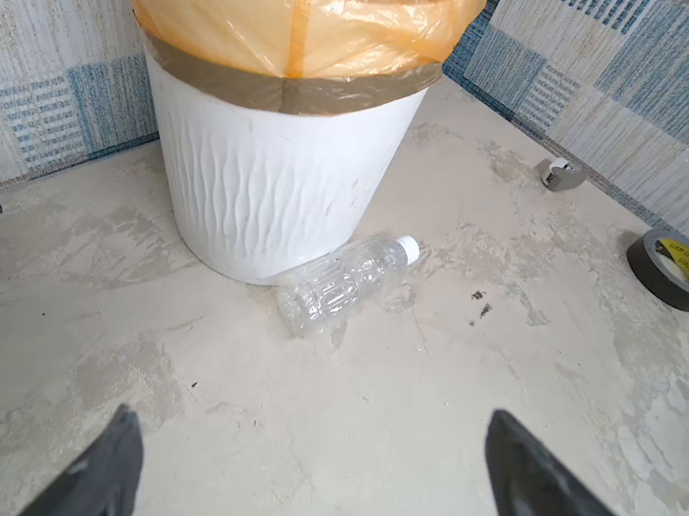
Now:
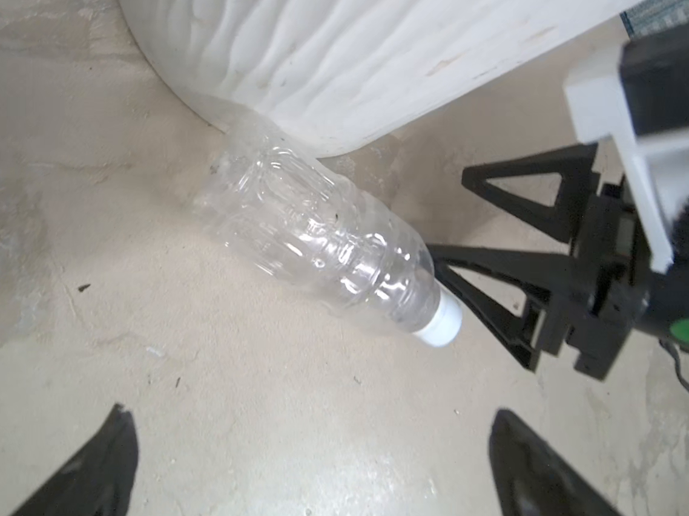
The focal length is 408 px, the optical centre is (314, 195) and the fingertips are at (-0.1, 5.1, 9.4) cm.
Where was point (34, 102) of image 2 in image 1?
[151, 302]
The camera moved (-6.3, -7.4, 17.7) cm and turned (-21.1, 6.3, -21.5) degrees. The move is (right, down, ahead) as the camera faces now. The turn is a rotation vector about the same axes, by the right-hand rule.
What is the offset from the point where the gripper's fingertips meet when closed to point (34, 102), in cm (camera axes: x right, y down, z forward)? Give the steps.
Same point in image 1: (151, 302)
Lens distortion: small
Without the rotation = (151, 302) rotated by (21.1, -6.3, 21.5) degrees = (96, 75)
Parallax in x = 96 - 34 = 62 px
Pixels from centre = 96 - 314 = -218 px
Depth = (focal length * move right - pixels from centre * move ahead) / parallax = (408 * (-6.3) - (-218) * 17.7) / 62 = (-2570.4 - (-3858.6)) / 62 = 1288.2 / 62 = 20.8 cm
Right of the camera ≈ -14.2 cm
Down from the camera ≈ -4.4 cm
From the fingertips = (right, down, depth) - fingertips = (-14.2, -4.4, 20.8) - (-0.1, 5.1, 9.4) = (-14.1, -9.5, 11.4) cm
Is that point where the fingertips would close? no
